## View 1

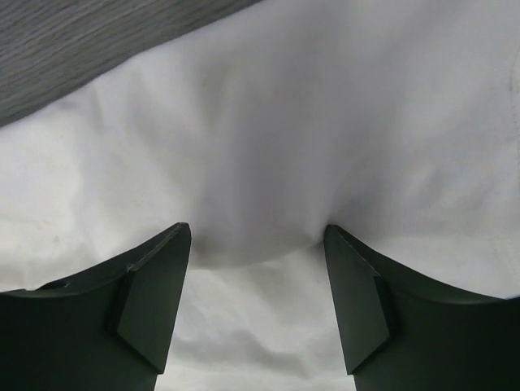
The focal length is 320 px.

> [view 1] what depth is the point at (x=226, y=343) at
approximately 199 mm
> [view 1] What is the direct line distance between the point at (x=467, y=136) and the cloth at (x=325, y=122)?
approximately 55 mm
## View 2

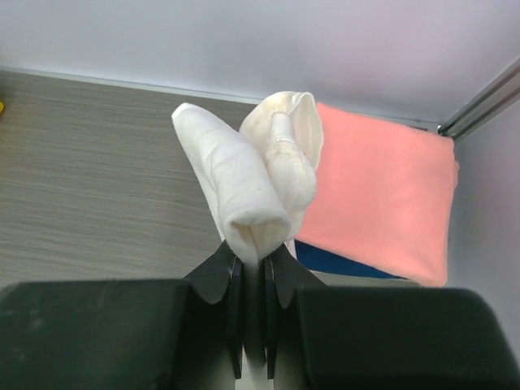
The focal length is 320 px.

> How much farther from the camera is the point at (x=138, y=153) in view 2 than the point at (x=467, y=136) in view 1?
432 mm
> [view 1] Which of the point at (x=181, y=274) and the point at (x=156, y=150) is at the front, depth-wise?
the point at (x=181, y=274)
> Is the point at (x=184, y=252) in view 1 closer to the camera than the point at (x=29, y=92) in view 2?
yep
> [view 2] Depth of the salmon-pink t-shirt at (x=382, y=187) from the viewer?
approximately 419 mm
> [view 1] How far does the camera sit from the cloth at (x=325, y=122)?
approximately 133 mm
